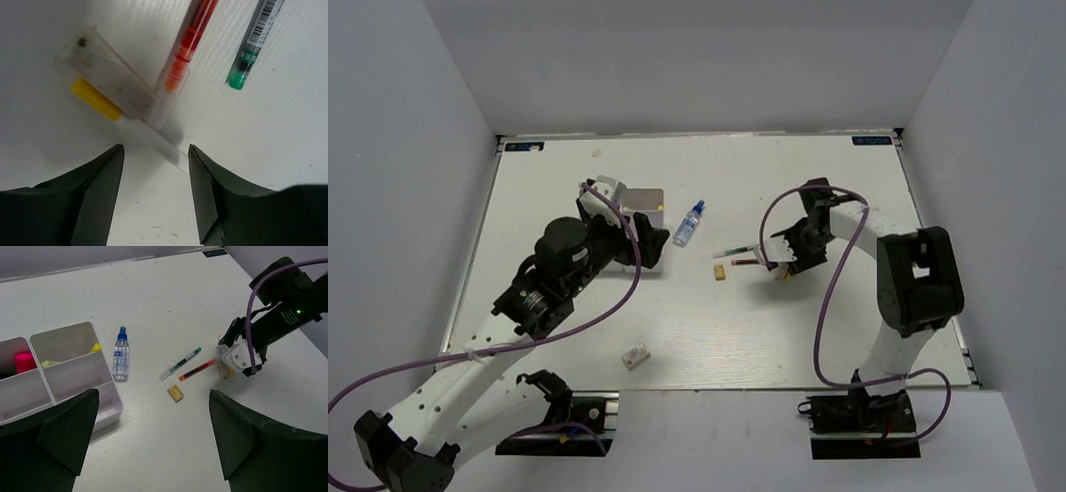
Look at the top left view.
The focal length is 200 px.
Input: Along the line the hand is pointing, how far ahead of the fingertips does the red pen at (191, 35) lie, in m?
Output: 0.023
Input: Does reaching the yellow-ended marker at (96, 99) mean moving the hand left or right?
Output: left
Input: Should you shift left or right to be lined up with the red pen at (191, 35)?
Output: right
